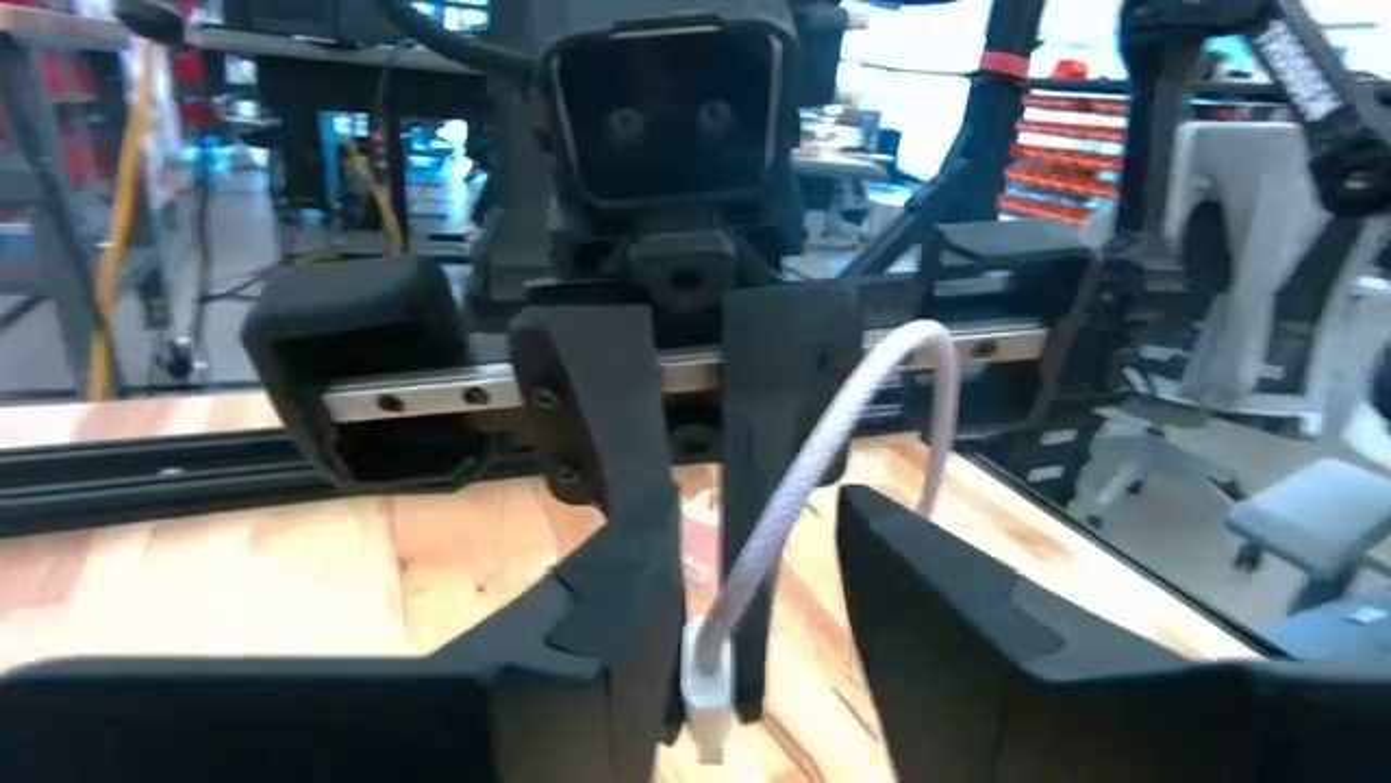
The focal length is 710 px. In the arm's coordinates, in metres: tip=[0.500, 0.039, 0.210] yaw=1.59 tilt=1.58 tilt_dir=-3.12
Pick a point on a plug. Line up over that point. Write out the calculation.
Plug: pixel (707, 688)
Where the gripper would land: (758, 608)
Gap right in the image ≈ -0.008 m
Gap up in the image ≈ -0.011 m
Image right, in the arm's axes = (cos(yaw), sin(yaw)) = (cos(1.59), sin(1.59)) = (-0.019, 1.000)
Image up, in the arm's axes = (-sin(yaw), cos(yaw)) = (-1.000, -0.019)
Move = gap right · image right + gap up · image up = -0.008 · (-0.019, 1.000) + (-0.011) · (-1.000, -0.019) = (0.011, -0.008) m
New position = tip + move = (0.500, 0.039) + (0.011, -0.008) = (0.511, 0.031) m
Length of the move = √(0.011² + (-0.008)²) = 0.014 m
Lined up already (within 0.02 m)? 0.014 < 0.02, so yes
